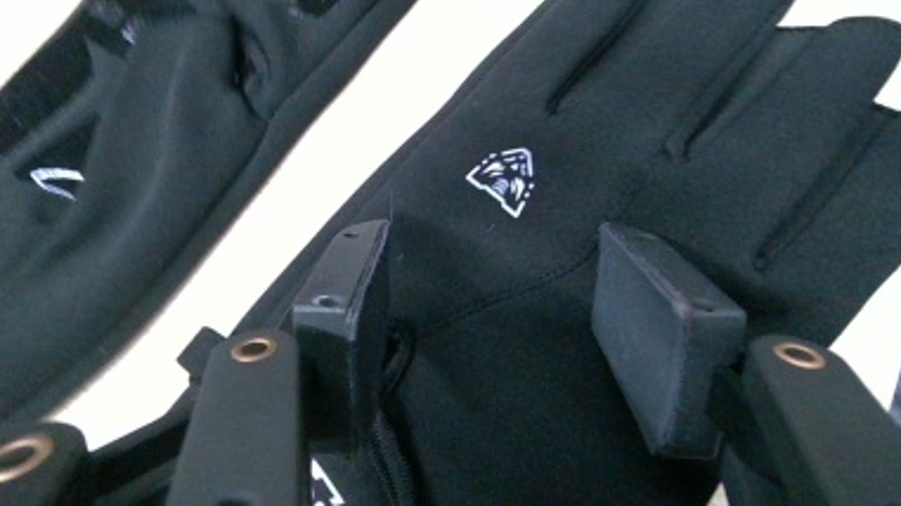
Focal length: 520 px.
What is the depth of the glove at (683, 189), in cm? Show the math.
Actual size ≈ 12.1 cm
Endpoints: (412, 468), (849, 19)
Size in the image = √((849 − 412)² + (468 − 19)²) = 627 px
Distance = focal length × actual size ÷ size in the image = 520 × 12.1 ÷ 627 = 10.0 cm
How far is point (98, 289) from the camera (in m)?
0.13
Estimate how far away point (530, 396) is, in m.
0.09
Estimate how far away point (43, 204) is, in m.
0.14
